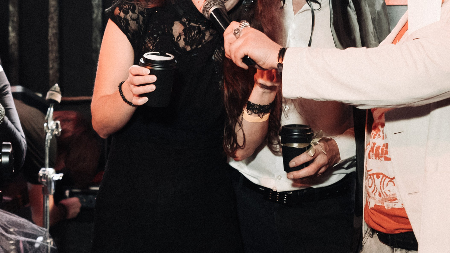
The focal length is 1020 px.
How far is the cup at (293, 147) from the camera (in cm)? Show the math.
Opposite edges: (296, 124), (296, 170)
Physical size ≈ 10.8 cm
Size in the image = 170 − 124 = 46 px
Distance = focal length × physical size / size in the image = 1020 × 10.8 / 46 = 239.5 cm
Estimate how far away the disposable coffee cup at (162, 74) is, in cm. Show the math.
Opposite edges: (157, 51), (157, 107)
Physical size ≈ 11.7 cm
Size in the image = 107 − 51 = 56 px
Distance = focal length × physical size / size in the image = 1020 × 11.7 / 56 = 213.1 cm
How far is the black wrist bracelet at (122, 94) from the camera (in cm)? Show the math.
Opposite edges: (121, 81), (135, 108)
Physical size ≈ 6.4 cm
Size in the image = √((135 − 121)² + (108 − 81)²) = 30 px
Distance = focal length × physical size / size in the image = 1020 × 6.4 / 30 = 217.6 cm
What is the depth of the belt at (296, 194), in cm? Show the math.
Opposite edges: (242, 183), (353, 182)
Physical size ≈ 27.1 cm
Size in the image = √((353 − 242)² + (183 − 182)²) = 111 px
Distance = focal length × physical size / size in the image = 1020 × 27.1 / 111 = 249.0 cm
